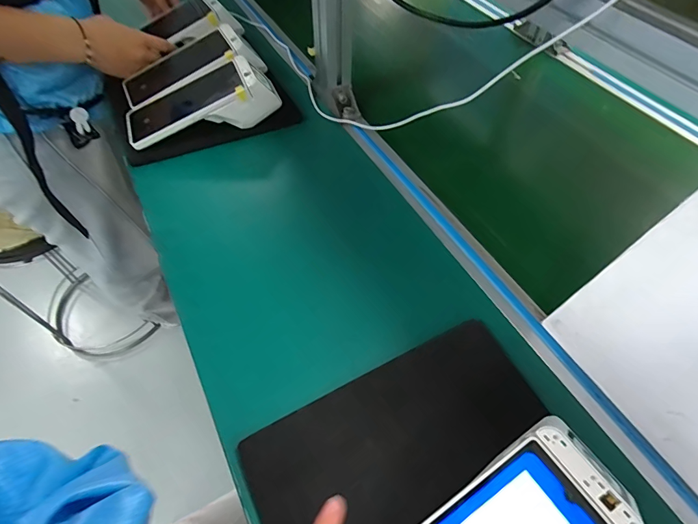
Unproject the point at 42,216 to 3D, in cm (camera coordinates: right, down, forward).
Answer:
(-49.6, -7.3, 62.9)

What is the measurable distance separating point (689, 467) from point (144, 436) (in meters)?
1.282

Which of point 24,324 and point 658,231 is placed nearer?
point 658,231

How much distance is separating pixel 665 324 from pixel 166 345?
1.181 meters

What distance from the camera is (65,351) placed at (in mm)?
1144

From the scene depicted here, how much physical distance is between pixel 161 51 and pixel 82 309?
36.05 inches

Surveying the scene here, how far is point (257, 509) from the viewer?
29.1 cm

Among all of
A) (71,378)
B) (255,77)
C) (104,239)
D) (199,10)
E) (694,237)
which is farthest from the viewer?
(71,378)

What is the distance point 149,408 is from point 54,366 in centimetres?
30.4

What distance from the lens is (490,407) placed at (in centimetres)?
34.6

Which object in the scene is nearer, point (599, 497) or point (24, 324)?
point (599, 497)

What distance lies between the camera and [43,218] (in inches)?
24.83

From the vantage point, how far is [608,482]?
25.8 centimetres

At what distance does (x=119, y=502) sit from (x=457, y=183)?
0.921m

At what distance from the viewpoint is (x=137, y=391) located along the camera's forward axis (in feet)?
3.880

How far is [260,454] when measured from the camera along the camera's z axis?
31.2cm

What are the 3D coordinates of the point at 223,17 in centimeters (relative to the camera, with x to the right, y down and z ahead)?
(-20.5, -40.0, 63.5)

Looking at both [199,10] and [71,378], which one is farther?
[71,378]

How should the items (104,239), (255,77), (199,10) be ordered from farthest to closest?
(104,239), (199,10), (255,77)

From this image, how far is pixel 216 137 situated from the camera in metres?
0.545

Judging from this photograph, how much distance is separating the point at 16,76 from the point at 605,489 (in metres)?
0.758

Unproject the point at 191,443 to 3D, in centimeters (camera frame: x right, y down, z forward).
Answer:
(-46.6, 53.7, 115.0)

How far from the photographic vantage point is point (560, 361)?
0.385 meters
